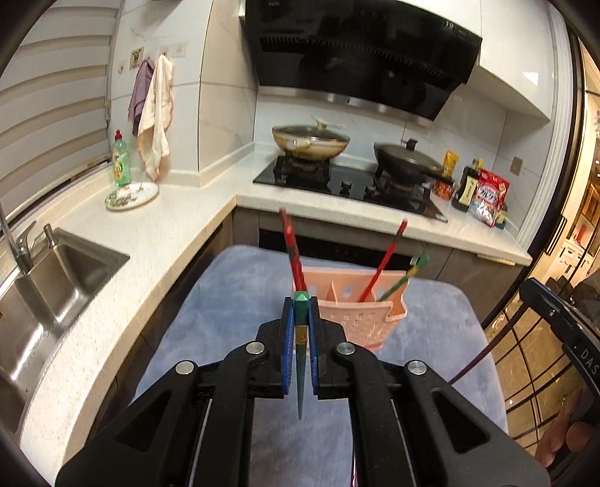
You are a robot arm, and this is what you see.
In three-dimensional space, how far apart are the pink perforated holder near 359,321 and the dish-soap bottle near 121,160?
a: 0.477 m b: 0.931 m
b
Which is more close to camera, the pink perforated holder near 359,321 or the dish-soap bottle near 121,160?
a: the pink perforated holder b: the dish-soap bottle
a
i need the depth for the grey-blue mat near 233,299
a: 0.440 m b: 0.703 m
a
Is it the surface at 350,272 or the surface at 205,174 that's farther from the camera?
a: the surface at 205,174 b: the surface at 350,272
a
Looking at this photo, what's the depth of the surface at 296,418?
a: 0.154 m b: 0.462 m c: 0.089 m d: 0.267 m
d
